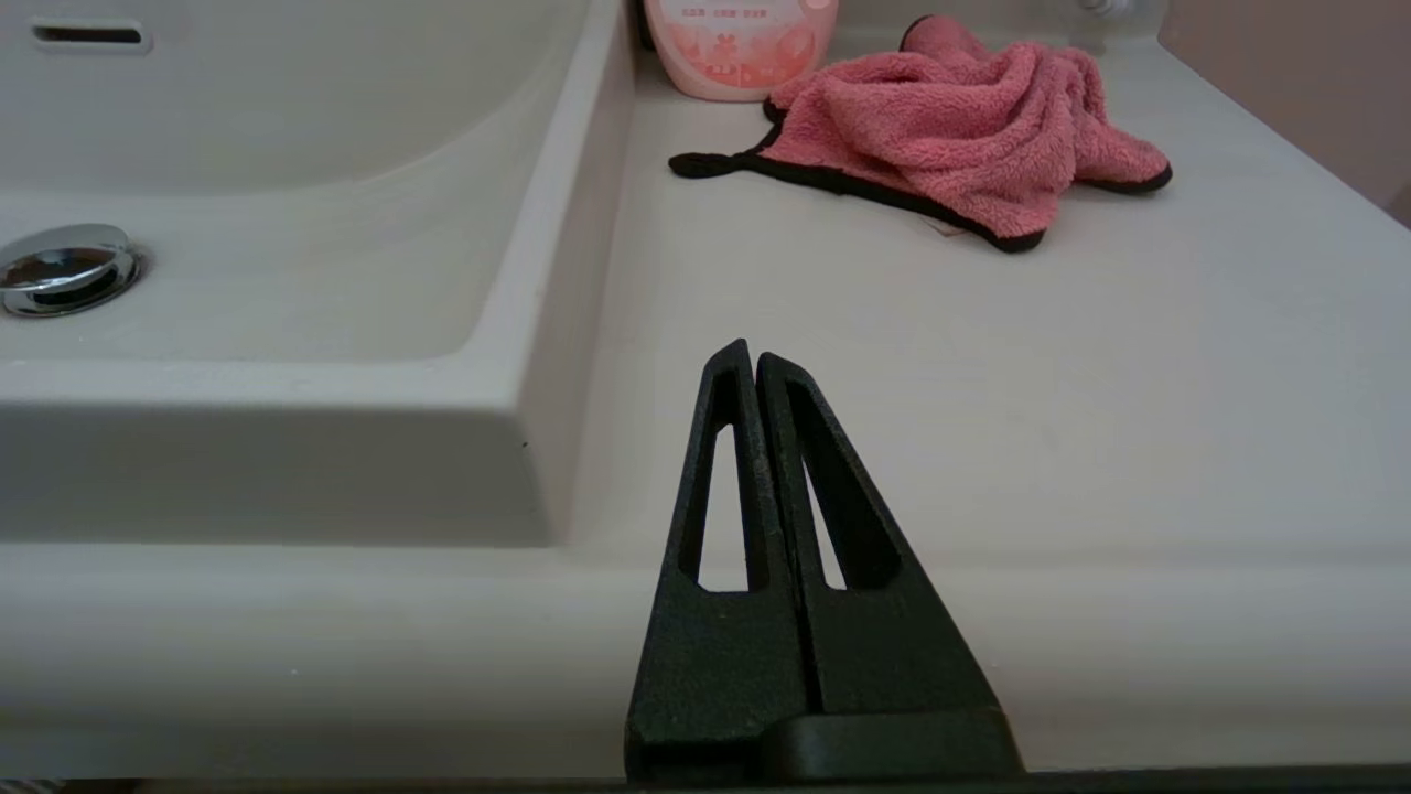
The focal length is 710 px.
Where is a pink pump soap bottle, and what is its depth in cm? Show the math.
Position in the image: (736, 45)
Edges: (658, 50), (825, 50)
Apparent size = 825 − 658 = 167 px
True size ≈ 9.3 cm
Distance = focal length × true size / apparent size = 710 × 9.3 / 167 = 39.5 cm
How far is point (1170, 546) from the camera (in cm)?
20.2
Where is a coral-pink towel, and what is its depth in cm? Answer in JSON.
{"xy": [948, 130], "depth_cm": 30.3}
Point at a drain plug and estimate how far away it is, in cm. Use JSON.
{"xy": [71, 266], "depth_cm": 36.3}
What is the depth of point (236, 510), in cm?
18.1
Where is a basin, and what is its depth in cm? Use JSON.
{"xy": [345, 156], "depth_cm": 41.5}
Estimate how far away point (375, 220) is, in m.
0.390
